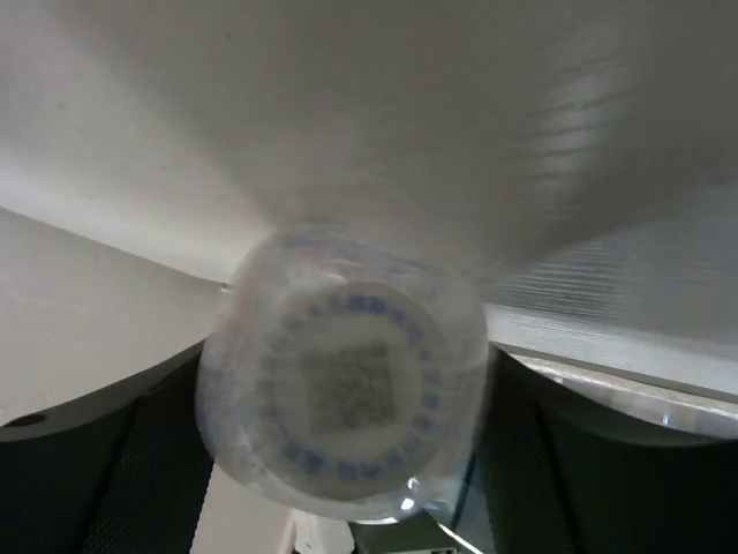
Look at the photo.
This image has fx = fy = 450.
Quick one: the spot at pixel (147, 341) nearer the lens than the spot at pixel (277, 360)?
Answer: No
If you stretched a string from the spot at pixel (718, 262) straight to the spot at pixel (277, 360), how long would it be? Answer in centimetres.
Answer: About 8.3cm
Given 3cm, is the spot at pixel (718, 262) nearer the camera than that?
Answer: No
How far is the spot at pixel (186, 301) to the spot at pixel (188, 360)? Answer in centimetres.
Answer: About 69.6cm
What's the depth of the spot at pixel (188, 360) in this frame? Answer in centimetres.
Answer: About 11.1cm
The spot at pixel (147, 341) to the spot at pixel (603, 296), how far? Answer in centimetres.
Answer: About 75.4cm
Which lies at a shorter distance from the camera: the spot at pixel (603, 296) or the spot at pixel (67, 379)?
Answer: The spot at pixel (603, 296)
